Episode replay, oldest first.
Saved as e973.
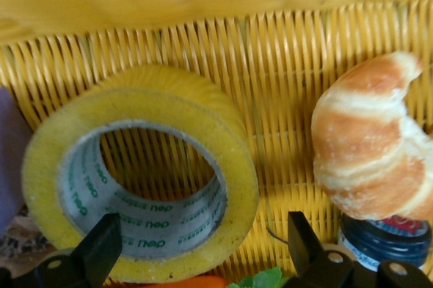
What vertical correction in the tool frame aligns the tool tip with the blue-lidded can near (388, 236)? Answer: Target offset 1.0 cm down.
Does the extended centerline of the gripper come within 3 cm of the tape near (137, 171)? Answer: no
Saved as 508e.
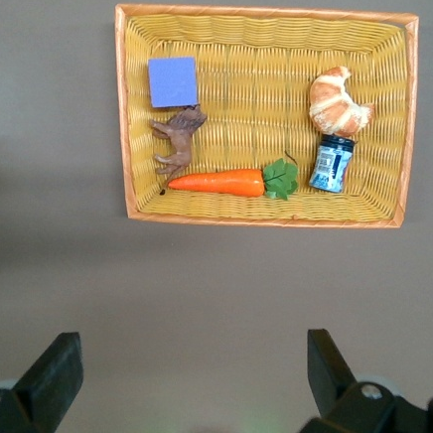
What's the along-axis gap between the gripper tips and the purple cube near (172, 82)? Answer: Approximately 35.7 cm.
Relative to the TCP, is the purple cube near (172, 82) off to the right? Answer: no
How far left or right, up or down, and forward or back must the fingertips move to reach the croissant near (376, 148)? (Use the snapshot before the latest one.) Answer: 8.4 cm to the right, 4.6 cm up and 2.4 cm back, relative to the hand.
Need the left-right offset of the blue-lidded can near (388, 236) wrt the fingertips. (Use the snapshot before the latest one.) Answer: Close to 10.4 cm to the right.
